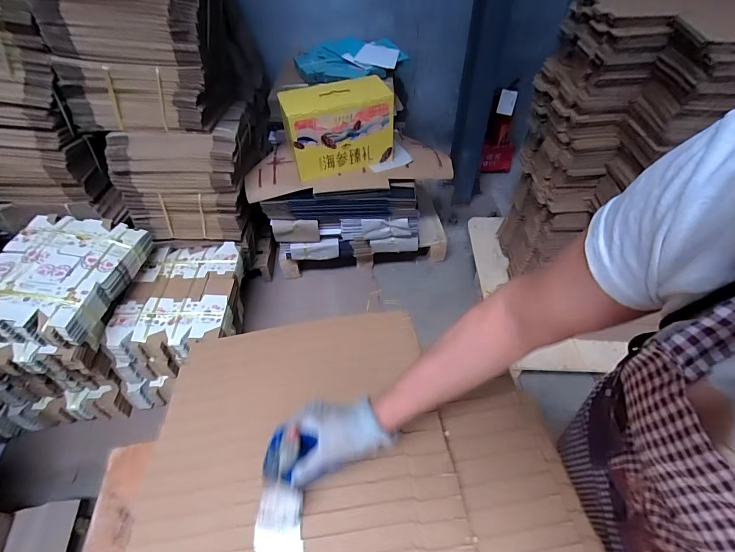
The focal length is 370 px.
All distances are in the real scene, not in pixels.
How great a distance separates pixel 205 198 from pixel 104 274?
43.4 cm

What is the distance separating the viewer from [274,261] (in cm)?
176.8

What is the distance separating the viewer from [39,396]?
131.5 cm

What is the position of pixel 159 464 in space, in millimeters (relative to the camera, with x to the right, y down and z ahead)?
(-304, 276, 536)

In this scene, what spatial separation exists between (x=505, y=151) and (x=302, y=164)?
1523 mm

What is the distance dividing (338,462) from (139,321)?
1.171 metres

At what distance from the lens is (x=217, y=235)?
5.043ft

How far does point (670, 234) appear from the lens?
0.213 meters

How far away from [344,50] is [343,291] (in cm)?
123.8

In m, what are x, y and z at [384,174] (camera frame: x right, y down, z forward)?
(0.068, -0.411, 1.481)

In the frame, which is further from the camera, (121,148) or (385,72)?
(385,72)

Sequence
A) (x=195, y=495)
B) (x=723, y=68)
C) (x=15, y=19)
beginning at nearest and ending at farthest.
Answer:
(x=195, y=495) < (x=723, y=68) < (x=15, y=19)

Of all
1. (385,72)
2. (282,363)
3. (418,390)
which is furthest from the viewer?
(385,72)

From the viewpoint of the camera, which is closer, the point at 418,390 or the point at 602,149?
the point at 418,390

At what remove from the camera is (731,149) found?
187 mm

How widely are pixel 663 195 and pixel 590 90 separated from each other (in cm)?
104.5

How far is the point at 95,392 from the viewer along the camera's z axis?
1.355 meters

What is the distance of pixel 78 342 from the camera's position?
1122 millimetres

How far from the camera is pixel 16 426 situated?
134.5 centimetres

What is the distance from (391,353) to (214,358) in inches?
12.91

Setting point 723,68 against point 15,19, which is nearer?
point 723,68

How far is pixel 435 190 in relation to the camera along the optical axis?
2445 millimetres

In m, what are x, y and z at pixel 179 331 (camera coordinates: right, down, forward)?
(-0.649, 0.190, 1.264)
